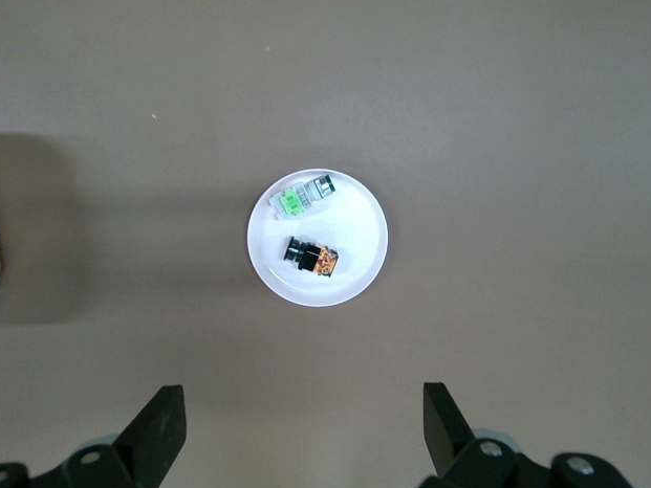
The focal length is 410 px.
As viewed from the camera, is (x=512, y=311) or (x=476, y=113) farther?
(x=512, y=311)

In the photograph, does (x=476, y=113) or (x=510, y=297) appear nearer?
(x=476, y=113)

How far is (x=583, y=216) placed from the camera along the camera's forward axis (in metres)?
0.554

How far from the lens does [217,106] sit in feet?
1.696

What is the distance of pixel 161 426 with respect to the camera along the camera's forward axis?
0.130 meters

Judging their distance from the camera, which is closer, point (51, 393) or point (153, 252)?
point (153, 252)

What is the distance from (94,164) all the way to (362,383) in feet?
1.563

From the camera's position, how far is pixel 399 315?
57.8cm

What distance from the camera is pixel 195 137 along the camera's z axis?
524 mm

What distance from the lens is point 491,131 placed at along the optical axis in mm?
529

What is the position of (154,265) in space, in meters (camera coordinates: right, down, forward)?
(-0.234, 0.030, 0.557)

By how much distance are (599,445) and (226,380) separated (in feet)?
1.928

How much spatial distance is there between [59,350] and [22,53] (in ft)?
1.294

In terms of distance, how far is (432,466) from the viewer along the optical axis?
62.9 centimetres

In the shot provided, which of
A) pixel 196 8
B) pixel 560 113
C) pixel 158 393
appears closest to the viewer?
pixel 158 393

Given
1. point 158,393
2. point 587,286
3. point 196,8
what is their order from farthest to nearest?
1. point 587,286
2. point 196,8
3. point 158,393

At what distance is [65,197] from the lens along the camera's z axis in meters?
0.536

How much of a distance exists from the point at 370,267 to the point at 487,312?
0.612 feet

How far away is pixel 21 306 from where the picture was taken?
56.5 cm

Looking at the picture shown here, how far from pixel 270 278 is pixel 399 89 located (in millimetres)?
300

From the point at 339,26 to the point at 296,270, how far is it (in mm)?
317

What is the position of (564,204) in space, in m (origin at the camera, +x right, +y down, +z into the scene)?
(0.329, -0.054, 0.550)

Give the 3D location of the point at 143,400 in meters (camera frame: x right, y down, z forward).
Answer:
(-0.268, 0.231, 0.596)
